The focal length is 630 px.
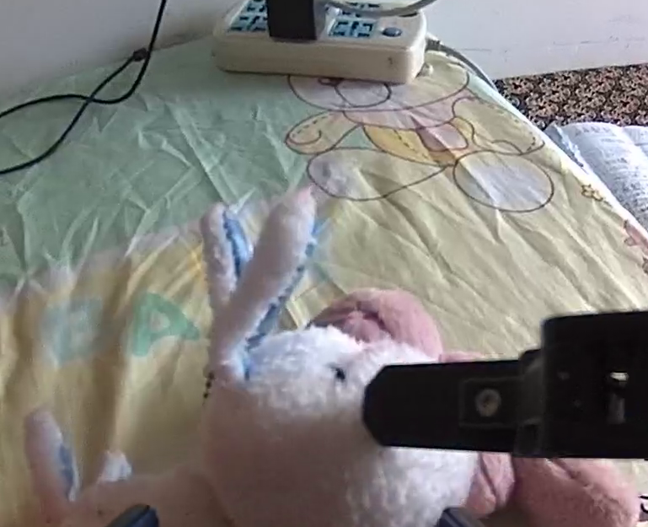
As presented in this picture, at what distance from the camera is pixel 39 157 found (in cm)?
42.7

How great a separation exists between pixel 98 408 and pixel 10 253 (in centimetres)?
14.1

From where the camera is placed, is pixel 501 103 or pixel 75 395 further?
pixel 501 103

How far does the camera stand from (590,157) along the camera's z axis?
60.3cm

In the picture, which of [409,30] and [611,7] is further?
[611,7]

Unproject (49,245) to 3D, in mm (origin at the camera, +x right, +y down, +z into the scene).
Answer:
(-166, -15, 357)

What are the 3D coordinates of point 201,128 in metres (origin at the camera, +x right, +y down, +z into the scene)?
(-0.086, -0.099, 0.440)

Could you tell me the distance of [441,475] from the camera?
0.141 metres

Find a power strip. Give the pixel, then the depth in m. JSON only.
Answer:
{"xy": [329, 38], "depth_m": 0.468}

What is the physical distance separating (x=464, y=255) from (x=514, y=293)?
0.119 feet

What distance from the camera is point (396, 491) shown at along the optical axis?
13.4 cm

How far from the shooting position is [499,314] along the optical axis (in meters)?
0.315

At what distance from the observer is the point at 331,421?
0.457 ft

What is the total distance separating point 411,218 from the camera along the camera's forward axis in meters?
0.364

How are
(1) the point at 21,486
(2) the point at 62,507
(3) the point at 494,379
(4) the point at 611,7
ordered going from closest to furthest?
1. (3) the point at 494,379
2. (2) the point at 62,507
3. (1) the point at 21,486
4. (4) the point at 611,7

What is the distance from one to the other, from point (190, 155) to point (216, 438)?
0.987 feet

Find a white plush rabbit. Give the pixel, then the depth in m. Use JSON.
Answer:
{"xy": [326, 479], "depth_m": 0.135}

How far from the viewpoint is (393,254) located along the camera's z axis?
1.131ft

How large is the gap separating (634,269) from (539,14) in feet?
1.569
